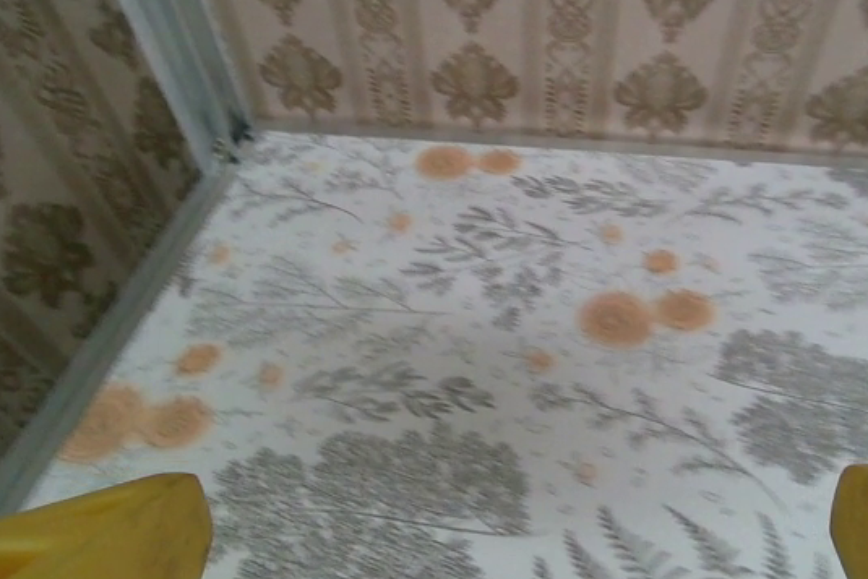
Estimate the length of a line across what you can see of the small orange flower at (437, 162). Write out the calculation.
Physical size ≈ 4.2 cm
Edge pixels: (416, 162), (472, 162)
Size in pixels = 472 - 416 = 56 px
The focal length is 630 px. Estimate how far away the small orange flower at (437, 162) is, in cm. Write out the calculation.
Distance = focal length * physical size / size in pixels = 630 * 4.2 / 56 = 47.2 cm
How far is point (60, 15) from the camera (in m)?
0.383
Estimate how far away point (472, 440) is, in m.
0.317
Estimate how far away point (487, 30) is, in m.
0.455
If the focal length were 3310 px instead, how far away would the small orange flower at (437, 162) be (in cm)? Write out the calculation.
Distance = focal length * physical size / size in pixels = 3310 * 4.2 / 56 = 248.2 cm
